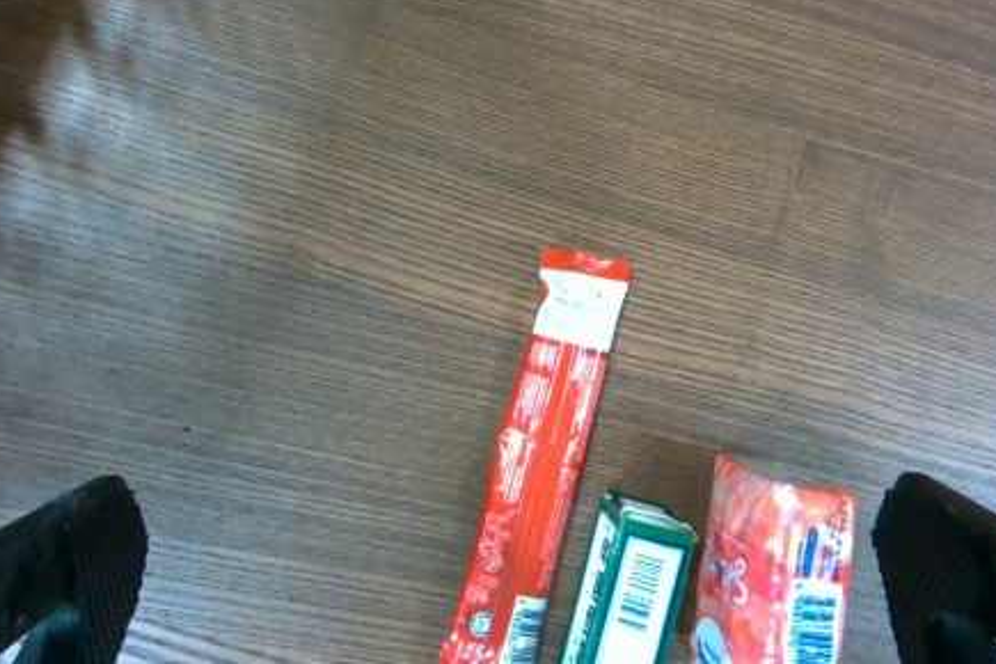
Query: Is the gap between the fingertips and the green packet near (x=642, y=546) smaller than 210mm?
Result: Yes
Query: right of the claw: the red stick packet near (x=587, y=282)?
Result: Yes
Query: How far forward, along the gripper's axis, is the red stick packet near (x=587, y=282) from the tips of the jaws?
Result: 152mm
